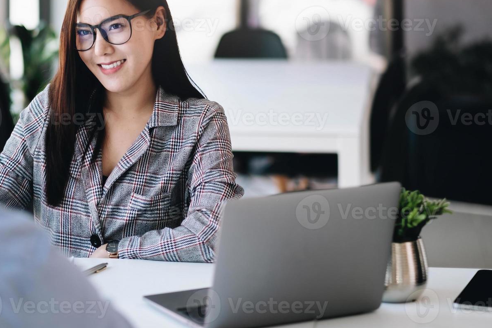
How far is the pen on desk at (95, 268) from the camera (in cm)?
275.4
